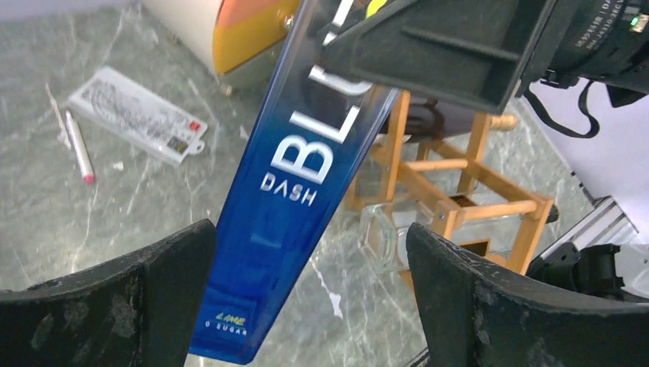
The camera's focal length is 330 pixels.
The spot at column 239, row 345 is 22.3 cm above the table.
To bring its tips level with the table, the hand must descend 33.4 cm.
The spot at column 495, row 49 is 39.2 cm above the table.
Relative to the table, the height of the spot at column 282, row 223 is 29.4 cm.
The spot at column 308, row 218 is 29.9 cm above the table.
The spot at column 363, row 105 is 35.0 cm above the table.
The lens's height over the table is 47.6 cm.
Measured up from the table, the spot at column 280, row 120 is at 33.5 cm.
